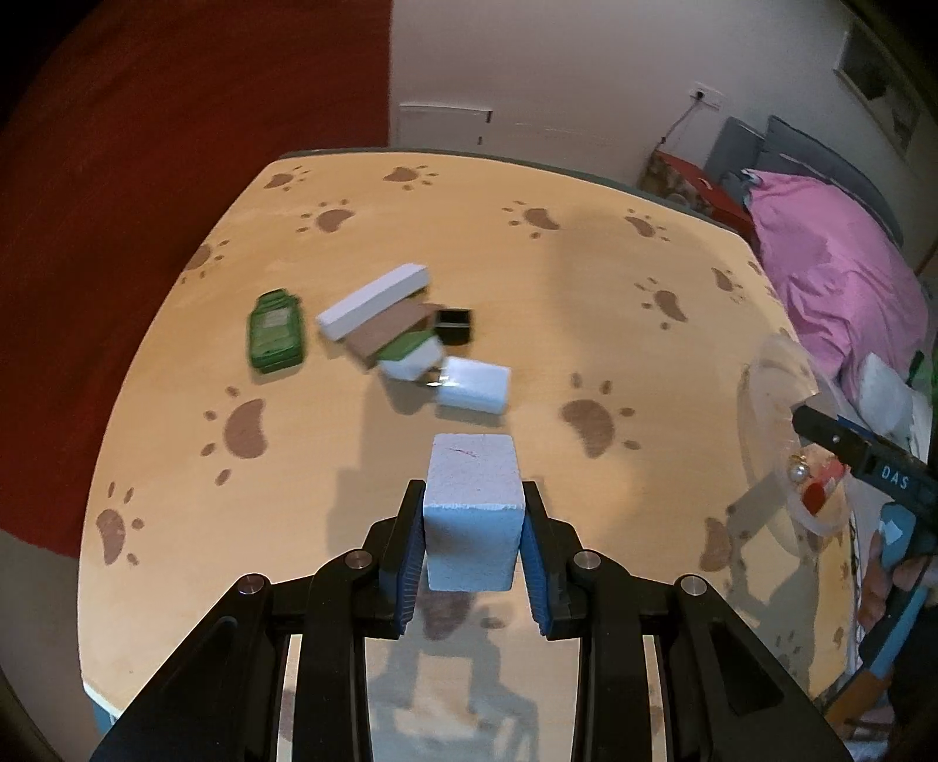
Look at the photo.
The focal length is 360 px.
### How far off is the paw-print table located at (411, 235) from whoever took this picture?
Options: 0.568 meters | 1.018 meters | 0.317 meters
0.317 meters

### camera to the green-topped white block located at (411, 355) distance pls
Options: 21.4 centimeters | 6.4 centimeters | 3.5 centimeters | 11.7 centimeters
21.4 centimeters

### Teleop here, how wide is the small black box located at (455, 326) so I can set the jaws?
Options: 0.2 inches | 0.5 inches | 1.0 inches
1.0 inches

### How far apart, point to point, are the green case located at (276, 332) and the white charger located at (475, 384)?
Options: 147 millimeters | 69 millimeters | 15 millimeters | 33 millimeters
147 millimeters

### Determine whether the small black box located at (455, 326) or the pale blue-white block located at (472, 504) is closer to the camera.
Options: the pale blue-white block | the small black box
the pale blue-white block

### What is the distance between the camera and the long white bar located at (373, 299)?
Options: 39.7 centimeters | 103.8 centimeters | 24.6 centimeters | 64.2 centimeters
24.6 centimeters

